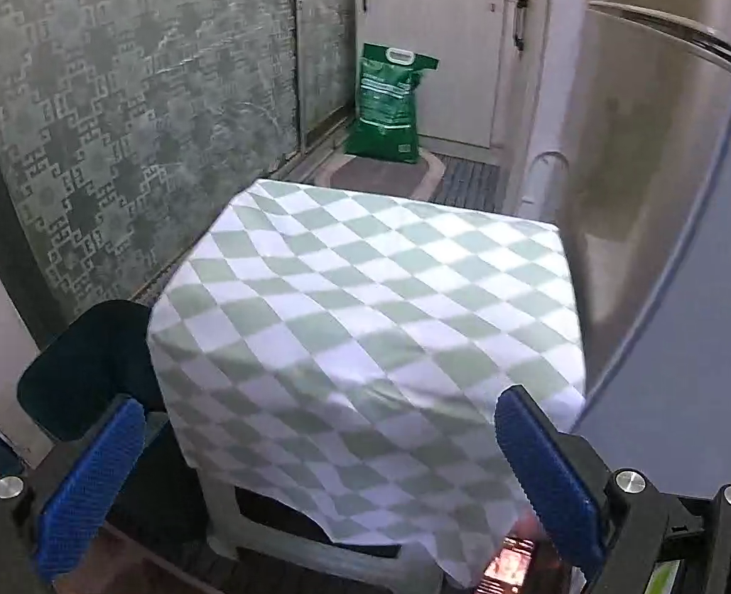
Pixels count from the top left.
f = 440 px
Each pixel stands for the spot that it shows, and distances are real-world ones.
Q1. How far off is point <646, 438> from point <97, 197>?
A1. 79.5 centimeters

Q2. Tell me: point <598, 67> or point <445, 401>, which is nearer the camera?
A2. point <445, 401>

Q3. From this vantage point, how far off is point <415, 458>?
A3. 28.9 centimeters

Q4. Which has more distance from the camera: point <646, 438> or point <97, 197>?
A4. point <97, 197>

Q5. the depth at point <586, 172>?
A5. 40.2 centimeters

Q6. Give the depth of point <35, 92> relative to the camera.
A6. 41.5 centimeters

